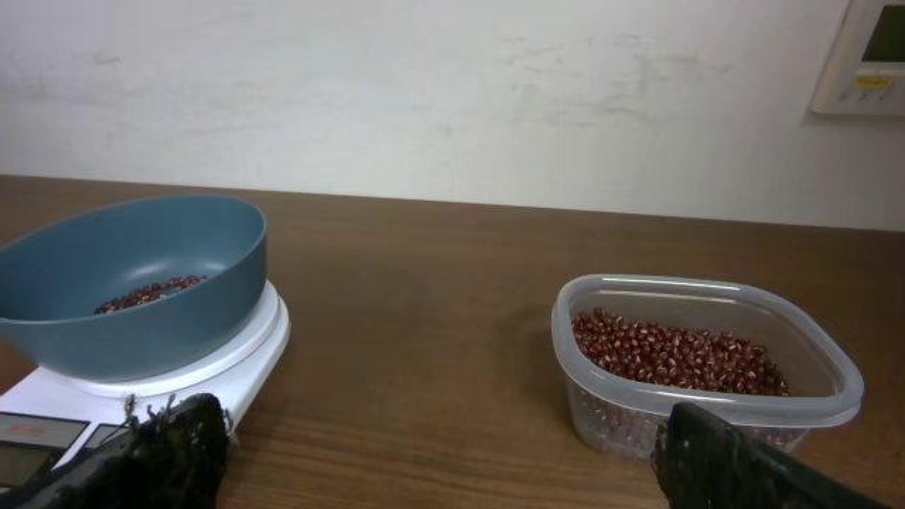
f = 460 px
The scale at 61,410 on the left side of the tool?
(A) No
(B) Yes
(B) Yes
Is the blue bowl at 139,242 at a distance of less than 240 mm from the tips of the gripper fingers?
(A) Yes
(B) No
(B) No
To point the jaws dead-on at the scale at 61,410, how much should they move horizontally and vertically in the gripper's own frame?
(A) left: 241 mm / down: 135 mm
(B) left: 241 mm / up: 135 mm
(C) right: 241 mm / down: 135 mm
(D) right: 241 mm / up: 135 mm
(A) left: 241 mm / down: 135 mm
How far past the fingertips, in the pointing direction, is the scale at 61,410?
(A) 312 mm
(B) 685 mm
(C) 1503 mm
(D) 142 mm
(D) 142 mm
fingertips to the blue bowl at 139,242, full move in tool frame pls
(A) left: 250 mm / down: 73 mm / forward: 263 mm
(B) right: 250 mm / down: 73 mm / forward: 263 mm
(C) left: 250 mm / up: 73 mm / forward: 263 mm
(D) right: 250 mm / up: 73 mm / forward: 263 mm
(A) left: 250 mm / down: 73 mm / forward: 263 mm
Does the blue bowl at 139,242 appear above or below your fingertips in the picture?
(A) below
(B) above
(B) above
